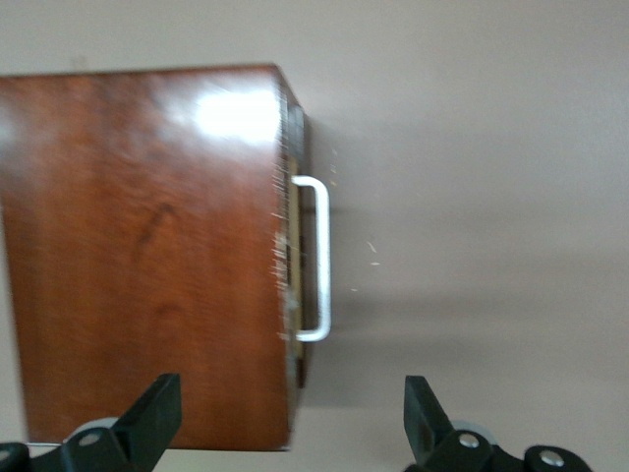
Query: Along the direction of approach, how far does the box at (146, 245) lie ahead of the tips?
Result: 17.4 cm
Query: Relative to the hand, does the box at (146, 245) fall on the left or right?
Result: left
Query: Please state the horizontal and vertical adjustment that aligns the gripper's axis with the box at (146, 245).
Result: 14.0 cm to the left, then 4.3 cm up
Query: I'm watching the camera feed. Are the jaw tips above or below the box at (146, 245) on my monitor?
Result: below
